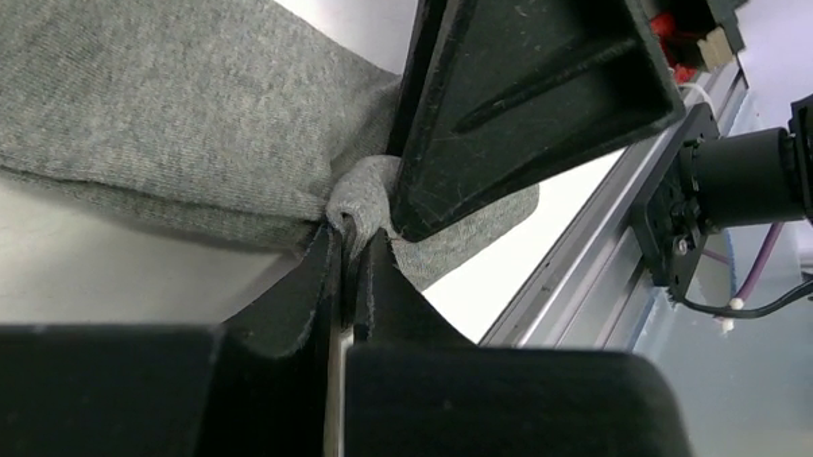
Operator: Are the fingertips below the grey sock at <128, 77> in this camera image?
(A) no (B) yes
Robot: B
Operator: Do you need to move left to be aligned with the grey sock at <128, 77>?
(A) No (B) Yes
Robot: B
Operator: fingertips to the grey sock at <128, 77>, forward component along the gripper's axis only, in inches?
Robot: 0.8in
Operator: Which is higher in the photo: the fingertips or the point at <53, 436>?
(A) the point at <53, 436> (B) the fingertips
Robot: B
